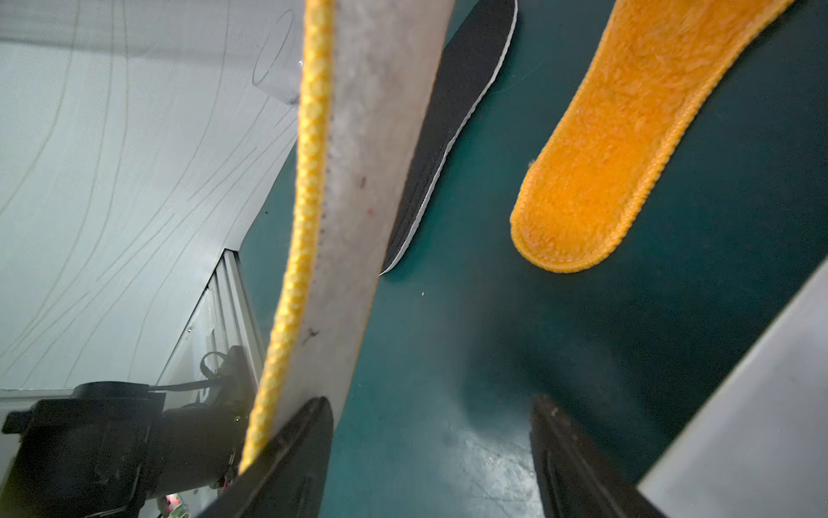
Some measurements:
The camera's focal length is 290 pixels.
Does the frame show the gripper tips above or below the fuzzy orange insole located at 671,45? Below
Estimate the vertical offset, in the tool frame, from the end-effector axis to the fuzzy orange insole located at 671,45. 0.109 m up
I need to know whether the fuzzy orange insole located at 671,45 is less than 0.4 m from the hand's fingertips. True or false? True
